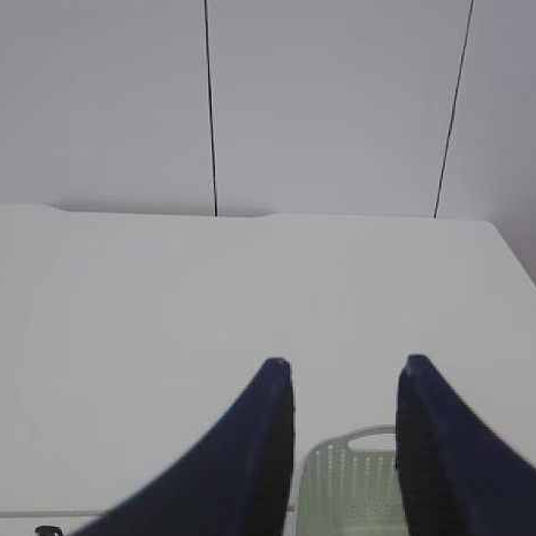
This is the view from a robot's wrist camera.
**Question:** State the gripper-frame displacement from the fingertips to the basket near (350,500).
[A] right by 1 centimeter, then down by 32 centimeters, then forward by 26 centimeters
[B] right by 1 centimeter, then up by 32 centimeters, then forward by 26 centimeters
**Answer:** A

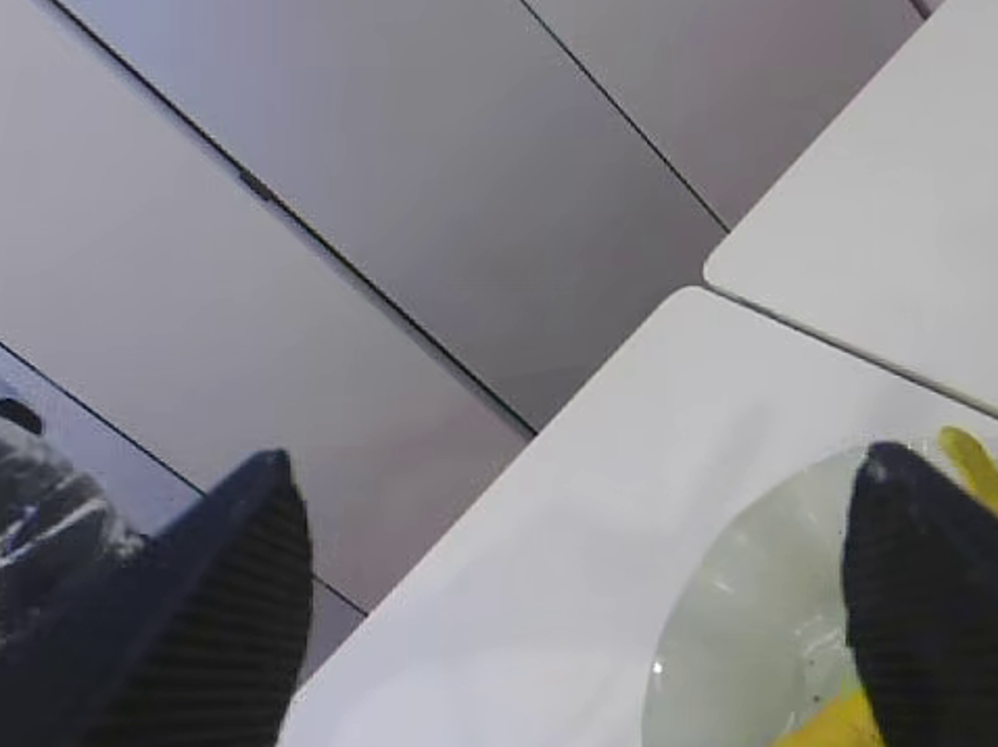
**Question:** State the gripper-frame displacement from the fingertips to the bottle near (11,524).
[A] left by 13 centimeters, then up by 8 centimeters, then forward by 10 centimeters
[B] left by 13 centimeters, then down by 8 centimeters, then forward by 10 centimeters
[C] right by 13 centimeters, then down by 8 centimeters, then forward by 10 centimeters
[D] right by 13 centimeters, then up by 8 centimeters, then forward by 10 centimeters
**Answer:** B

